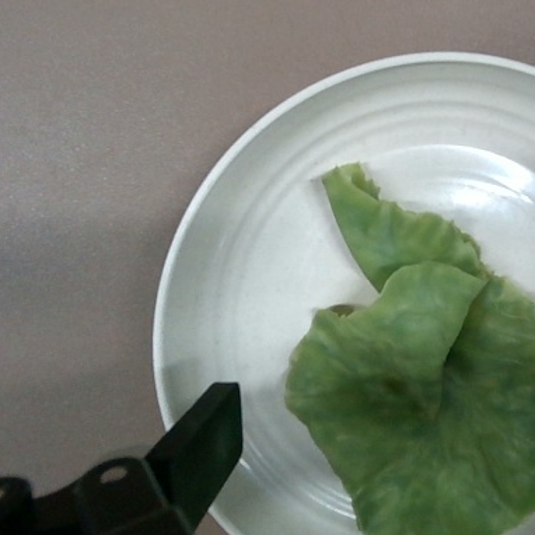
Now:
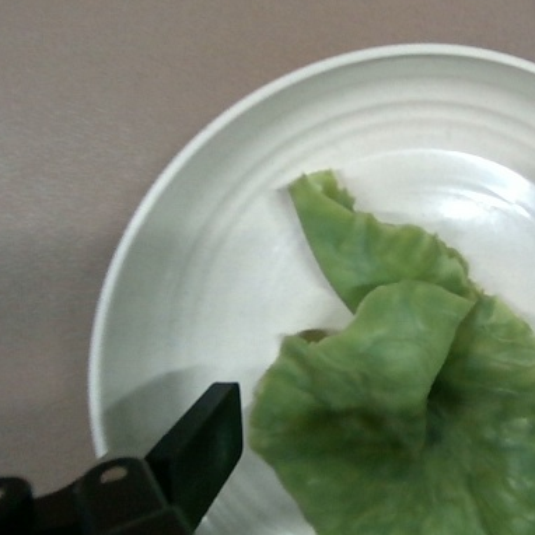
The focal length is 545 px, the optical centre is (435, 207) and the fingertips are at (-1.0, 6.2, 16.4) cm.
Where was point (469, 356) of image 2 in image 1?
[481, 329]
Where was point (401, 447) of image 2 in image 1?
[419, 408]
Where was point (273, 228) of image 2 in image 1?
[307, 214]
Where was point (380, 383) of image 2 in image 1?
[402, 351]
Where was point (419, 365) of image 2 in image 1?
[436, 337]
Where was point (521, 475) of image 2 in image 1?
[525, 436]
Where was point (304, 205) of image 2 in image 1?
[336, 194]
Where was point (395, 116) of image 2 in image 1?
[416, 115]
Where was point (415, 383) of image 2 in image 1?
[432, 352]
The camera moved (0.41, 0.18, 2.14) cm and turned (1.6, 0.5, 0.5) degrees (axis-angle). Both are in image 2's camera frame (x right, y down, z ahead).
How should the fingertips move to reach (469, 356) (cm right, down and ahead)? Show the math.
Match in image 1: (481, 329)
Lens distortion: small
Corrected for the turn = (481, 329) rotated by (-1.6, -0.5, -0.5) degrees = (478, 345)
Disparity in y = 345 - 356 = -11 px
Pixels from centre = 345 - 207 = 138 px
Depth = (focal length * move down - pixels from centre * move ahead) / disparity = (545 * 0.18 - 138 * 2.14) / (-11) = (98.1 - 295.32) / (-11) = -197.22 / (-11) = 17.9 cm
Right of the camera = (x - centre x) * depth / focal length = (469 - 435) * 17.9 / 545 = 1.1 cm
Down from the camera = (y - centre y) * depth / focal length = (356 - 207) * 17.9 / 545 = 4.9 cm
Offset = (right, down, depth) - fingertips = (1.1, 4.9, 17.9) - (-1.0, 6.2, 16.4) = (2.1, -1.3, 1.5) cm
Would the fingertips close on that exact spot? no
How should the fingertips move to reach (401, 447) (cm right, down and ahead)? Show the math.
Match in image 1: (419, 408)
Lens distortion: small
Corrected for the turn = (419, 408) rotated by (-1.6, -0.5, -0.5) degrees = (416, 426)
Disparity in y = 426 - 447 = -21 px
Pixels from centre = 426 - 207 = 219 px
Depth = (focal length * move down - pixels from centre * move ahead) / disparity = (545 * 0.18 - 219 * 2.14) / (-21) = (98.1 - 468.66) / (-21) = -370.56 / (-21) = 17.6 cm
Right of the camera = (x - centre x) * depth / focal length = (401 - 435) * 17.6 / 545 = -1.1 cm
Down from the camera = (y - centre y) * depth / focal length = (447 - 207) * 17.6 / 545 = 7.8 cm
Offset = (right, down, depth) - fingertips = (-1.1, 7.8, 17.6) - (-1.0, 6.2, 16.4) = (-0.1, 1.6, 1.2) cm
Would the fingertips close on that exact spot? maybe
